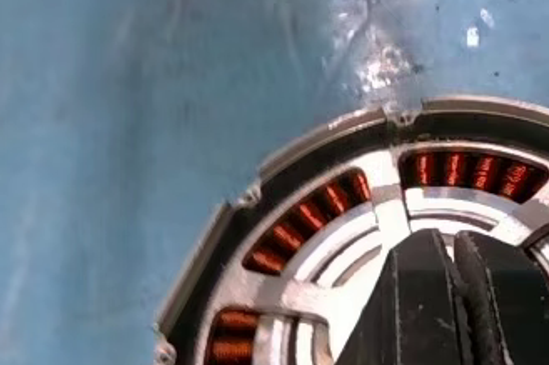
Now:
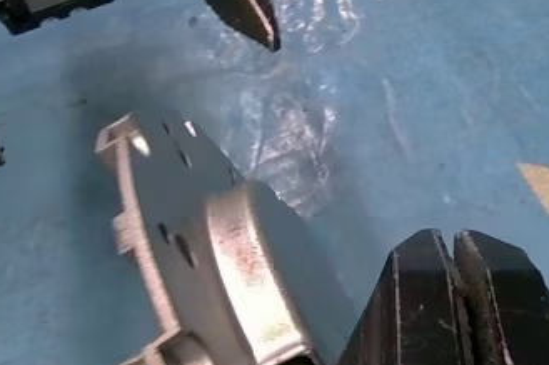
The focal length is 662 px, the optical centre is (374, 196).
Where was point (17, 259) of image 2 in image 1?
[153, 52]
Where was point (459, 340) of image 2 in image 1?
on the gripper
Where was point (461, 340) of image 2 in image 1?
on the gripper
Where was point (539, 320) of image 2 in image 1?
on the gripper
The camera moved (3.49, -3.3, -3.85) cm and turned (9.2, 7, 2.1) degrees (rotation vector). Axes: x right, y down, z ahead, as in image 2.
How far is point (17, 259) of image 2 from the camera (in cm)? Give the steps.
Same point in image 1: (153, 52)
Lens distortion: small
Corrected for the turn = (153, 52) rotated by (-9.2, -7, -2.1) degrees = (61, 166)
Parallax in y = 166 - 259 = -93 px
Pixels from centre = 166 - 196 = -30 px
Depth = (focal length × move down - pixels from centre × move ahead) / parallax = (662 × (-3.3) - (-30) × (-3.85)) / (-93) = (-2184.6 - 115.5) / (-93) = -2300.1 / (-93) = 24.7 cm
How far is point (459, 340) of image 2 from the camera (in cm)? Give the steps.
Same point in image 1: it moves with the camera, so can't triangulate
Depth by eye ≈ 7.1 cm
